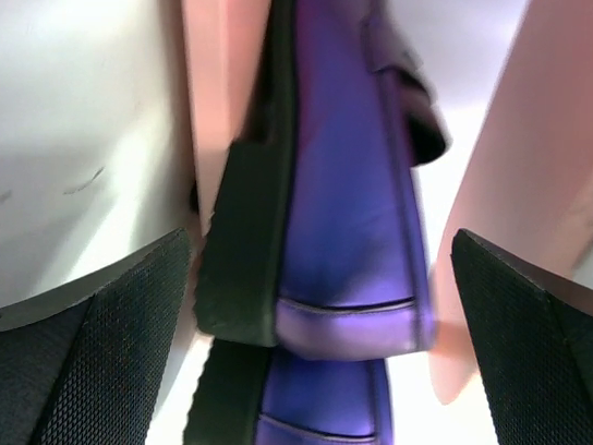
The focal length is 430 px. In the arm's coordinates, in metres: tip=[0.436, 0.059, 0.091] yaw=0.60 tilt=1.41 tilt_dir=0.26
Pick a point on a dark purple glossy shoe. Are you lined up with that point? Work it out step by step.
Dark purple glossy shoe: at (258, 396)
Spot straight below the gripper: (319, 238)
Offset right in the picture: about -0.062 m
Offset up in the picture: about -0.082 m
Picture right, in the arm's axes = (cos(yaw), sin(yaw)) = (cos(0.60), sin(0.60)) = (0.825, 0.565)
Picture up, in the arm's axes = (-sin(yaw), cos(yaw)) = (-0.565, 0.825)
Move = offset right * picture right + offset up * picture up = -0.062 * (0.825, 0.565) + (-0.082) * (-0.565, 0.825) = (-0.005, -0.103) m
Target = tip + move = (0.436, 0.059) + (-0.005, -0.103) = (0.431, -0.044) m
Distance to move = sqrt((-0.005)^2 + (-0.103)^2) = 0.103 m
Lined up (within 0.02 m)? 0.103 >= 0.02, so no
